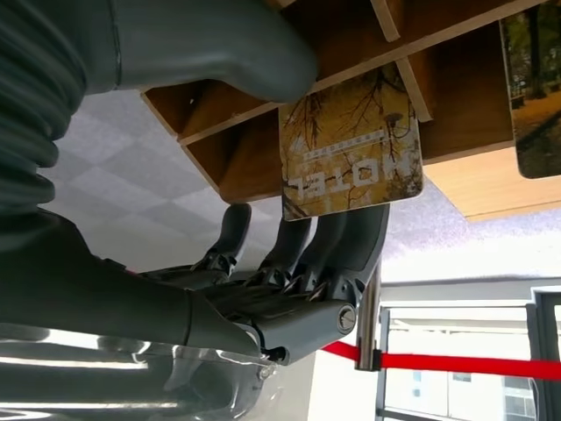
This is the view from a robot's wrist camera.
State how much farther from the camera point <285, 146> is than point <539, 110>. 1.8 inches
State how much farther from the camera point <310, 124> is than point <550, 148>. 1.6 inches
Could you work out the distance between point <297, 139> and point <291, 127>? 0.2 inches
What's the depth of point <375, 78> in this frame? 4.0 inches
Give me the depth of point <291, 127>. 4.7 inches
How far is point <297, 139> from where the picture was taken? 4.6 inches
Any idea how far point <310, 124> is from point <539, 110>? 2.3 inches
